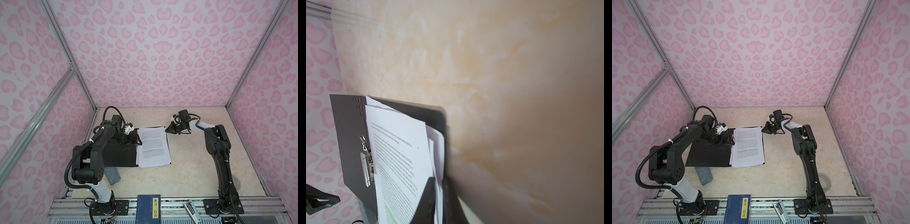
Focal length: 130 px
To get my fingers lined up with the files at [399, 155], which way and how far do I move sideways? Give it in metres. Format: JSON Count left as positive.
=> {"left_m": 0.046}
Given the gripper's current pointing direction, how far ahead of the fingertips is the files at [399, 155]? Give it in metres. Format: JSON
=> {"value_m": 0.054}
